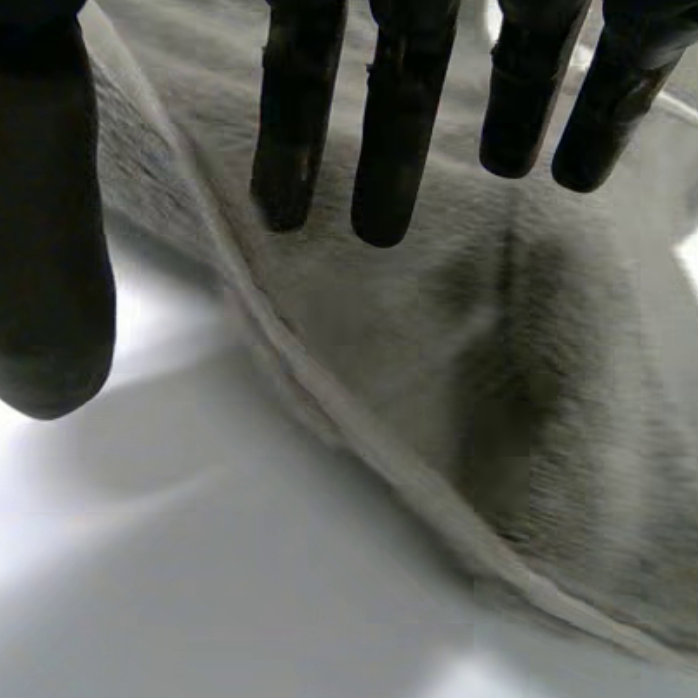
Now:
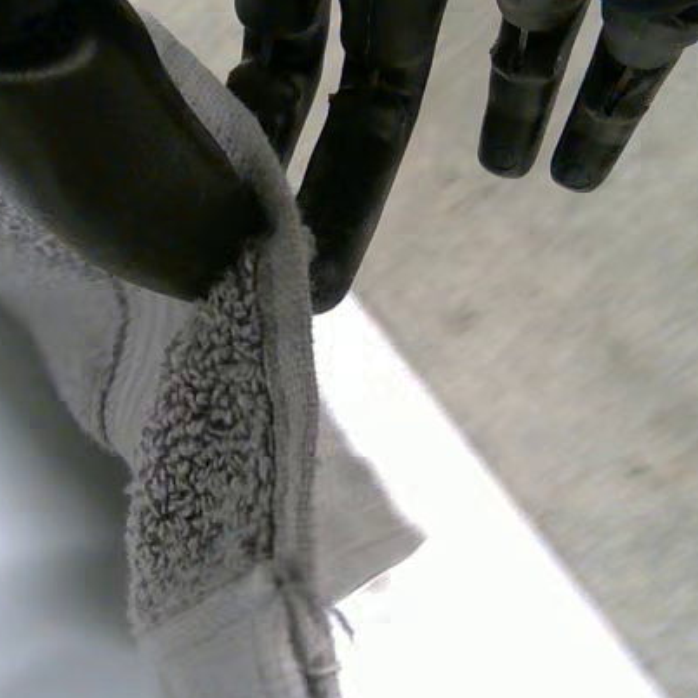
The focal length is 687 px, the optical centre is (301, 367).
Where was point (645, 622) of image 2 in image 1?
out of view
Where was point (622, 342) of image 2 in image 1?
out of view
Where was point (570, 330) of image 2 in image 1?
out of view
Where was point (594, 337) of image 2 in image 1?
out of view
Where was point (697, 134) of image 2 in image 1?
out of view
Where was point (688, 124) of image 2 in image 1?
out of view
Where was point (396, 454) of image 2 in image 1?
out of view
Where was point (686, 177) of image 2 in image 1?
out of view
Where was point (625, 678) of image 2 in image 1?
out of view
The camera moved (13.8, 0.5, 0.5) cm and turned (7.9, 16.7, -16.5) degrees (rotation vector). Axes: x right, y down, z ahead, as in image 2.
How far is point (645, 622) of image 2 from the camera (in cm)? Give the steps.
Match in image 1: out of view, so can't triangulate
Depth by eye ≈ 58.1 cm
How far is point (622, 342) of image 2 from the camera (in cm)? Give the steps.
Match in image 1: out of view, so can't triangulate
Depth by eye ≈ 58.6 cm
